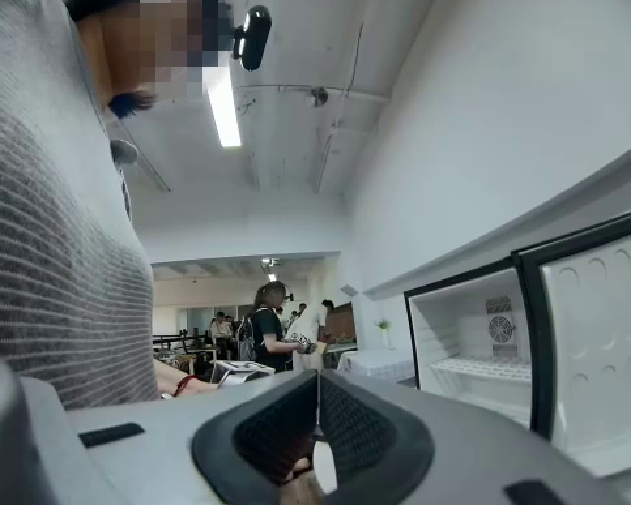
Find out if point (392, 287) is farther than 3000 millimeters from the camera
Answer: no
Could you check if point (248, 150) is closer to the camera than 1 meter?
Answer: no
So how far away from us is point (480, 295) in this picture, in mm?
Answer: 533 millimeters
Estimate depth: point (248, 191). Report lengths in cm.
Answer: 316.2 centimeters
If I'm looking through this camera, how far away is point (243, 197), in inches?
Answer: 122.7 inches
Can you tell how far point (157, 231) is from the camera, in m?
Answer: 2.773 meters
